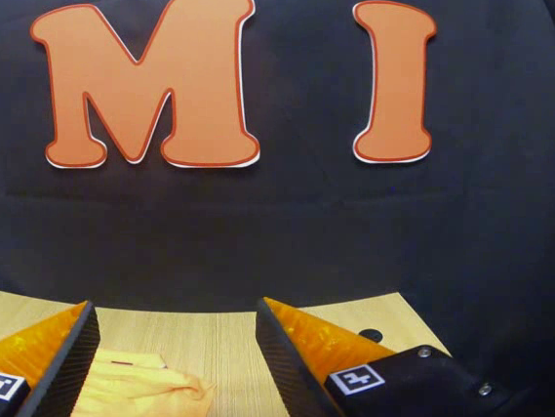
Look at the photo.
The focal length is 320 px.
Looking at this photo, is the surface at x=409, y=293 or the surface at x=387, y=210 farther from where the picture was taken?

surface at x=409, y=293

closest to cam between the surface at x=373, y=170 and the surface at x=14, y=362?

surface at x=14, y=362

How far away from the viewer does the surface at x=178, y=223 sit? (Unit: inches)

19.9

Estimate how far from the lens the surface at x=224, y=319 is. (Unit: inches)

24.7

How far from the camera would you say the surface at x=334, y=249 is? (Unit: inches)

22.7

The surface at x=334, y=249 and the surface at x=224, y=319: distance? (Unit: inches)

10.9

For the log: distance between the surface at x=373, y=170 and the surface at x=178, y=223? (Unit: inches)

13.5

